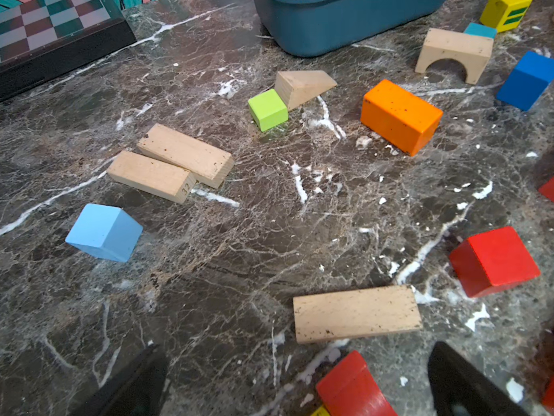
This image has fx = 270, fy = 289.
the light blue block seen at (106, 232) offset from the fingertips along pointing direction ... 10 cm
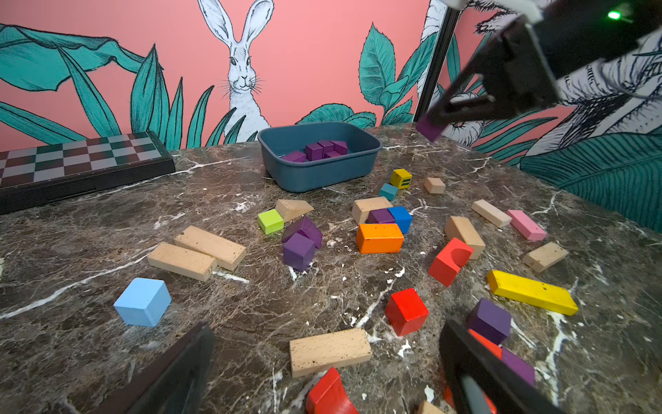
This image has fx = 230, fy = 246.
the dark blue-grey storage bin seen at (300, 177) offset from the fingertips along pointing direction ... 32 cm
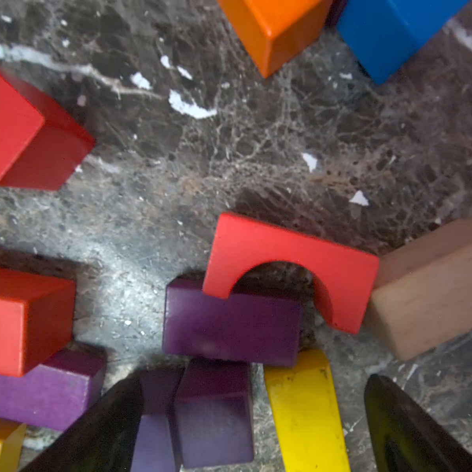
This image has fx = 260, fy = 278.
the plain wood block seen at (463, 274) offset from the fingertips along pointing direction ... 2 cm
